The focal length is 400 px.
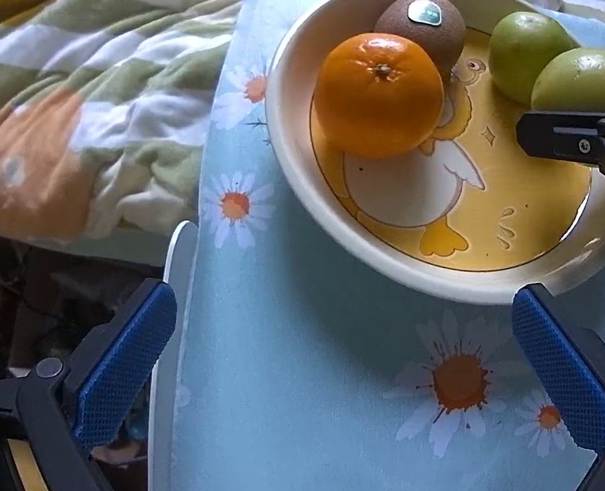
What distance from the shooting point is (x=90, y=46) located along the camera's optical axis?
470 millimetres

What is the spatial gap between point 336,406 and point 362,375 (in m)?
0.017

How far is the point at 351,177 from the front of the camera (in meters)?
0.184

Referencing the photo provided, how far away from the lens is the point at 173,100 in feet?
1.316

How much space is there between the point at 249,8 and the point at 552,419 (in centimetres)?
30.3

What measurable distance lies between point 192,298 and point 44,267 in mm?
661

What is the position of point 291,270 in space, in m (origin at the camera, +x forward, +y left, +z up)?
(0.177, 0.005, -0.011)

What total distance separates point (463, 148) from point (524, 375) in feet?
0.384

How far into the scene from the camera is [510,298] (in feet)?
0.437

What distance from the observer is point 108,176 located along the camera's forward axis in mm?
423

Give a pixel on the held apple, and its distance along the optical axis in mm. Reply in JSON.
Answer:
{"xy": [588, 85], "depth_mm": 116}

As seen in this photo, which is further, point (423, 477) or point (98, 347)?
point (423, 477)

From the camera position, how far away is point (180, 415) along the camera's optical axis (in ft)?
0.514

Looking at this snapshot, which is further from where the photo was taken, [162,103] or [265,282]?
[162,103]

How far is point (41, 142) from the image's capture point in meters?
0.428

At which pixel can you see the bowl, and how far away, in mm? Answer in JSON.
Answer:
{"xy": [291, 156], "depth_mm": 156}

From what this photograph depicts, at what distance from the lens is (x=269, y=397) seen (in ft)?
0.524

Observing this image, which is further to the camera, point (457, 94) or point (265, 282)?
point (457, 94)

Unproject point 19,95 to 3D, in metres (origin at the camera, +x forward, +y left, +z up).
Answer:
(0.446, 0.423, 0.190)
